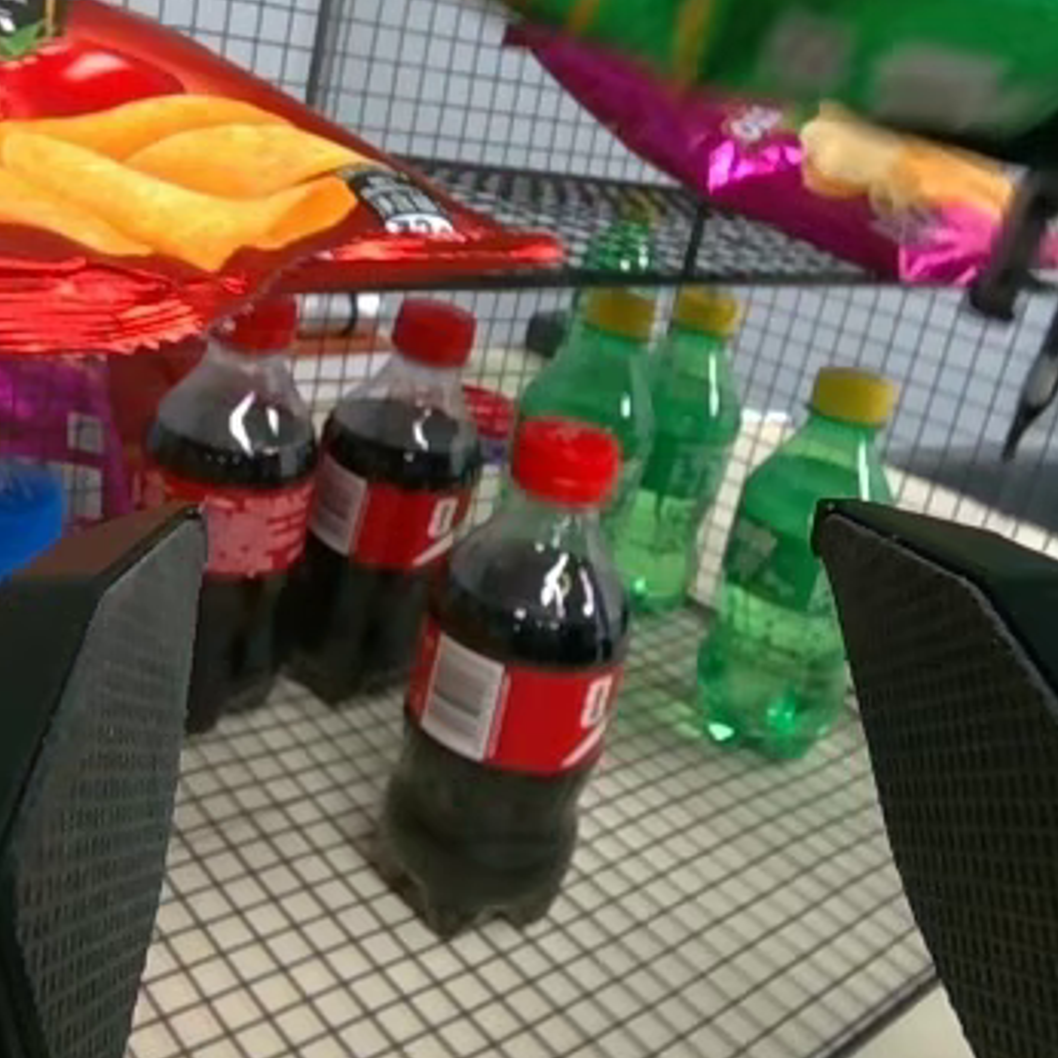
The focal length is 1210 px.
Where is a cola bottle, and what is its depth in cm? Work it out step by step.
Pixel: (515, 677)
Edge pixels: (450, 933), (581, 427)
Apparent span = sqrt((581 - 450)^2 + (933 - 427)^2) = 523 px
Real span: about 15.3 cm
Depth = focal length * real span / apparent span = 1210 * 15.3 / 523 = 35.4 cm
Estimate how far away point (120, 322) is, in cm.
16.3
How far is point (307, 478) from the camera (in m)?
0.394
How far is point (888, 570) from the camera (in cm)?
9.0
